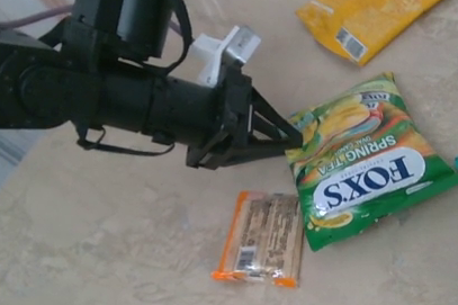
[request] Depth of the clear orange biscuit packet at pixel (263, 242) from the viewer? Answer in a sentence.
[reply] Relative to the camera, the clear orange biscuit packet at pixel (263, 242) sits at a depth of 0.407 m.
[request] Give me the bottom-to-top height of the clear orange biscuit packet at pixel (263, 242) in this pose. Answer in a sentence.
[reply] The clear orange biscuit packet at pixel (263, 242) rises 0.016 m from the table.
